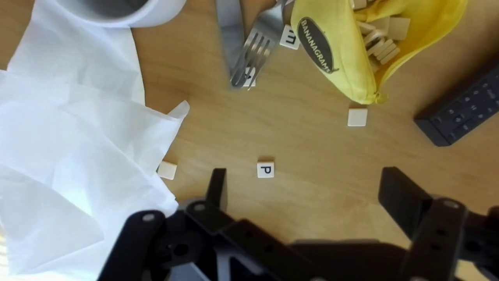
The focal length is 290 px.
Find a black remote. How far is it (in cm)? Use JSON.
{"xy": [464, 105], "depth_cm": 27.6}
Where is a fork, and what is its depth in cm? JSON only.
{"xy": [262, 40], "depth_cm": 26.9}
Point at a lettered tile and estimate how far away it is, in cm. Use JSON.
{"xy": [289, 37], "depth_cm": 26.9}
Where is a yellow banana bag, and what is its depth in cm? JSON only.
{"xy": [331, 58], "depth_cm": 24.3}
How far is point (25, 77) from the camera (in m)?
0.261
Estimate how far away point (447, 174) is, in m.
0.322
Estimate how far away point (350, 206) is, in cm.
33.7
